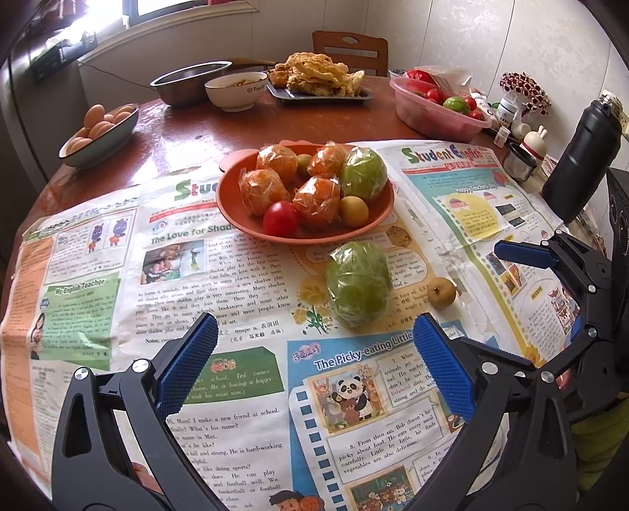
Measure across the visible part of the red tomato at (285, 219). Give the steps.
Physical size: about 2.8 cm
Opposite edges: (263, 216), (300, 221)
Size in pixels = sqrt((300 - 263)^2 + (221 - 216)^2) = 37 px
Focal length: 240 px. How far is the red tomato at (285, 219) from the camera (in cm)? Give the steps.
Distance = focal length * physical size / size in pixels = 240 * 2.8 / 37 = 18.2 cm
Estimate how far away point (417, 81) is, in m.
0.39
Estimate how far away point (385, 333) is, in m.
0.16
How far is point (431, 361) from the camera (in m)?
0.09
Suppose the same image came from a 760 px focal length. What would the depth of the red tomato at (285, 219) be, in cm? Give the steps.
Distance = focal length * physical size / size in pixels = 760 * 2.8 / 37 = 57.5 cm
